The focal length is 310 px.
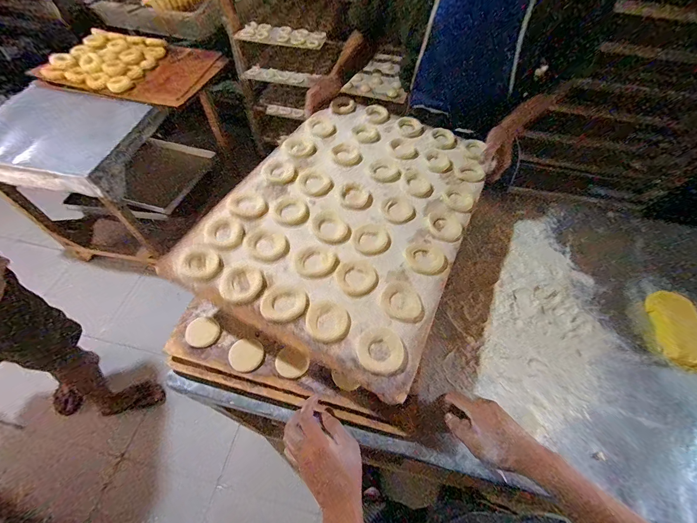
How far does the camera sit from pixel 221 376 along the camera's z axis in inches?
20.14

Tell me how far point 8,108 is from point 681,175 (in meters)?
2.21

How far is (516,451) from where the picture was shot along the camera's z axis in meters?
0.40

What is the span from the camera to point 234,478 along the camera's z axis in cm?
125.2

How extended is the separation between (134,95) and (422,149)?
51.39 inches

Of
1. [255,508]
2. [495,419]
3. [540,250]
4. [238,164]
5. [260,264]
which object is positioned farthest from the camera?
[238,164]

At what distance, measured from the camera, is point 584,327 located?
59.9cm

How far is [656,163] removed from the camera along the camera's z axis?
24.95 inches

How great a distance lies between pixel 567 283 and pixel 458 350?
11.40 inches

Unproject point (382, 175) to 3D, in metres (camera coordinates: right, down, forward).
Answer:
(0.069, -0.176, 0.634)

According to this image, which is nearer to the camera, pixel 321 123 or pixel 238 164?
pixel 321 123

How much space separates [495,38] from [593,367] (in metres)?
0.67

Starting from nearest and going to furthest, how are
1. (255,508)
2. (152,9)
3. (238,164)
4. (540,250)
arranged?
1. (540,250)
2. (255,508)
3. (152,9)
4. (238,164)

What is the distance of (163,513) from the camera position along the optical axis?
1.15 meters

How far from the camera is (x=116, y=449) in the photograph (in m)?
1.24

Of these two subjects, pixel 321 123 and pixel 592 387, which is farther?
pixel 321 123

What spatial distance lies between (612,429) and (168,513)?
1.43m

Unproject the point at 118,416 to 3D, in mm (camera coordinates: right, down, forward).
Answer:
(-981, 661, 1319)

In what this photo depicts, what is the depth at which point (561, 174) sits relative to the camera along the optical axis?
2.409ft

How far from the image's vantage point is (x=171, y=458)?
1234 millimetres

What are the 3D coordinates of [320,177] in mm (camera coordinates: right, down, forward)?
(-57, -170, 623)

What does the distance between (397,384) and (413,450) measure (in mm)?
137

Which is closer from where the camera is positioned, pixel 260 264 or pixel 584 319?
pixel 260 264
